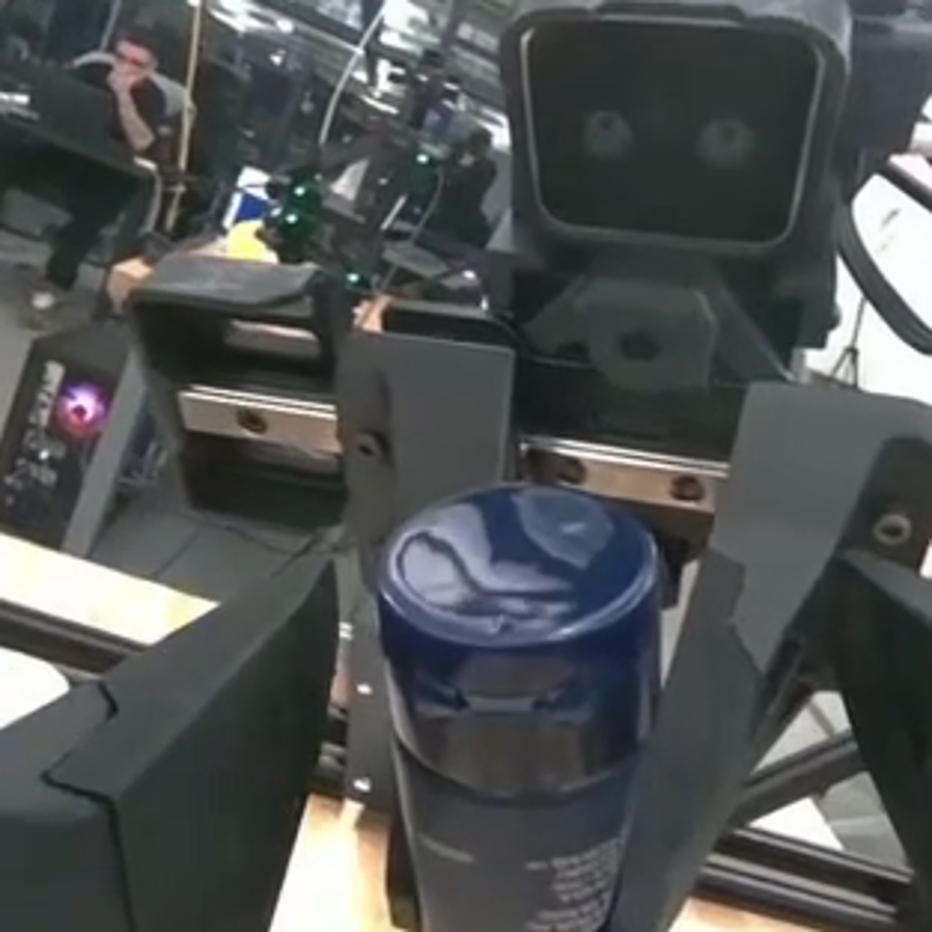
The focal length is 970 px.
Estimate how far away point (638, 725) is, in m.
0.10
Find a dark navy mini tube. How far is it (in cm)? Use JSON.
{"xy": [522, 567], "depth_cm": 9.5}
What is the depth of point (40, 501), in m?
2.31
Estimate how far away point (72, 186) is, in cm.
403.1
